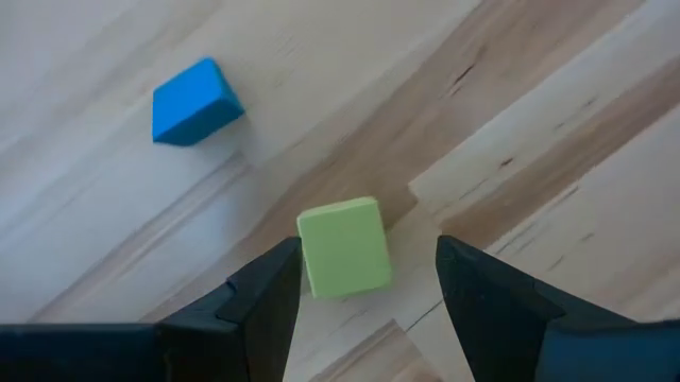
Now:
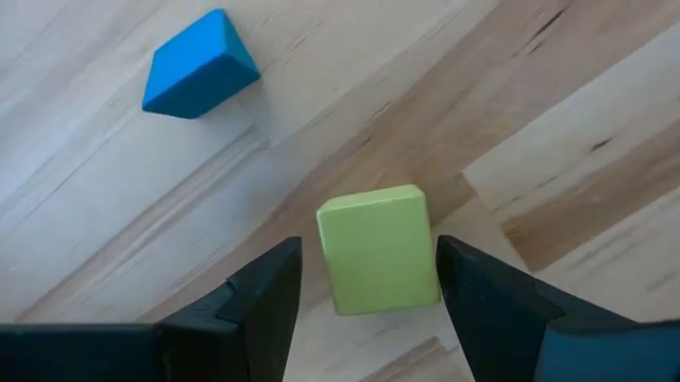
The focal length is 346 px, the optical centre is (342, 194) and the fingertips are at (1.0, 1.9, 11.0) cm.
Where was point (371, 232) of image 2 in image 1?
[340, 232]
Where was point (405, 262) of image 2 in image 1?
[366, 255]
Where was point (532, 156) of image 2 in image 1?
[459, 171]
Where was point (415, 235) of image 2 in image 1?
[374, 234]
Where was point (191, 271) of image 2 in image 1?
[186, 276]
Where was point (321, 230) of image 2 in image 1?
[300, 233]
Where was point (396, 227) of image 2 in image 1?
[359, 227]
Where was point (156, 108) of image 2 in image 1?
[164, 139]
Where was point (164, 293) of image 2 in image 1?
[161, 296]
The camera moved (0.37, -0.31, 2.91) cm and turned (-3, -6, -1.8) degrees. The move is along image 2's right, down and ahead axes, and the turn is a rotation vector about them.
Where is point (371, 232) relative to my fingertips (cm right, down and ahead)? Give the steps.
Match in image 1: (340, 232)
Lens distortion: small
Corrected for the turn = (340, 232) rotated by (3, 6, 1.8) degrees = (375, 214)
Parallax in y = 214 - 232 = -18 px
Pixels from centre = 214 - 194 = 20 px
Depth = (focal length * move down - pixels from centre * move ahead) / parallax = (346 * (-0.31) - 20 * 2.91) / (-18) = (-107.26 - 58.2) / (-18) = -165.46 / (-18) = 9.2 cm
Right of the camera = (x - centre x) * depth / focal length = (371 - 342) * 9.2 / 346 = 0.8 cm
Down from the camera = (y - centre y) * depth / focal length = (232 - 194) * 9.2 / 346 = 1.0 cm
From the fingertips = (right, down, depth) - fingertips = (0.8, 1.0, 9.2) - (1.0, 1.9, 11.0) = (-0.2, -0.9, -1.8) cm
Between the fingers? maybe
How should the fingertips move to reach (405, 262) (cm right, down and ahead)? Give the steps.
Match in image 1: (366, 255)
Lens distortion: small
Corrected for the turn = (366, 255) rotated by (3, 6, 1.8) degrees = (401, 238)
Parallax in y = 238 - 262 = -24 px
Pixels from centre = 238 - 194 = 44 px
Depth = (focal length * move down - pixels from centre * move ahead) / parallax = (346 * (-0.31) - 44 * 2.91) / (-24) = (-107.26 - 128.04) / (-24) = -235.3 / (-24) = 9.8 cm
Right of the camera = (x - centre x) * depth / focal length = (405 - 342) * 9.8 / 346 = 1.8 cm
Down from the camera = (y - centre y) * depth / focal length = (262 - 194) * 9.8 / 346 = 1.9 cm
From the fingertips = (right, down, depth) - fingertips = (1.8, 1.9, 9.8) - (1.0, 1.9, 11.0) = (0.8, 0.0, -1.2) cm
Between the fingers? yes
